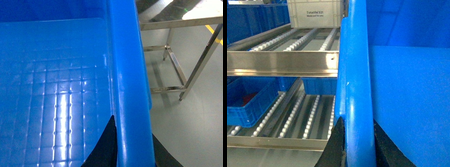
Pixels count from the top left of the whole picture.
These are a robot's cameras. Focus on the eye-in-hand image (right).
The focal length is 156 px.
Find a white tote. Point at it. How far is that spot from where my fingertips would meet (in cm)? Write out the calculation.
Where the fingertips would meet: pixel (353, 121), depth ≈ 10.0 cm
White tote: pixel (314, 10), depth ≈ 114.1 cm
Forward = object depth − fingertip depth = 114.1 − 10.0 = 104.1 cm
Right of the fingertips ≈ -19.7 cm
Down from the fingertips ≈ -58.9 cm
Distance = √(forward² + right² + down²) = √(104.1² + (-19.7)² + (-58.9)²) = 121.2 cm
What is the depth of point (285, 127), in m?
1.03
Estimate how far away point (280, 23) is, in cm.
124.6
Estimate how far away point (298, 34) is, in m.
1.12
